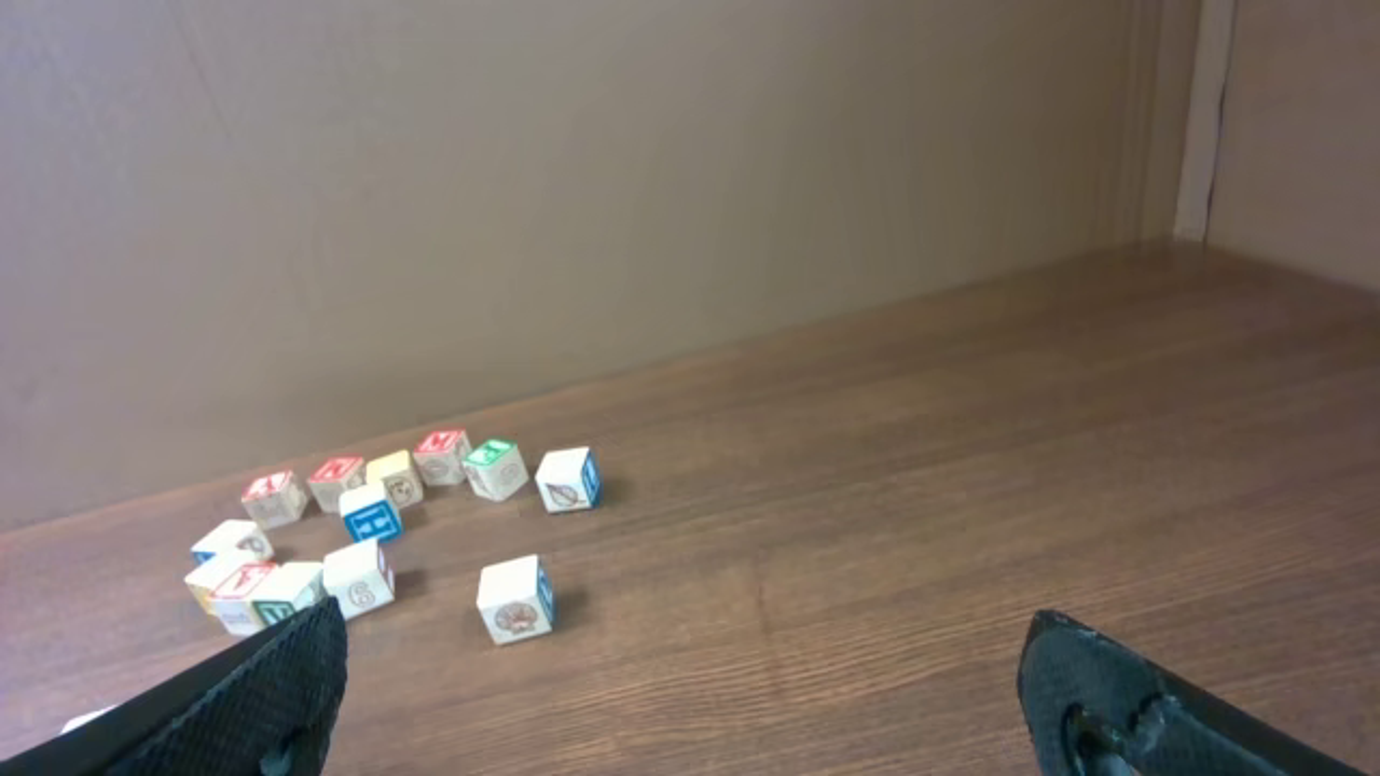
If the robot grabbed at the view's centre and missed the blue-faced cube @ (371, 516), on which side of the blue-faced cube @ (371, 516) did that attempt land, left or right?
Right
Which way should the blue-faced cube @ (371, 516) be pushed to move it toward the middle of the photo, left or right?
Right
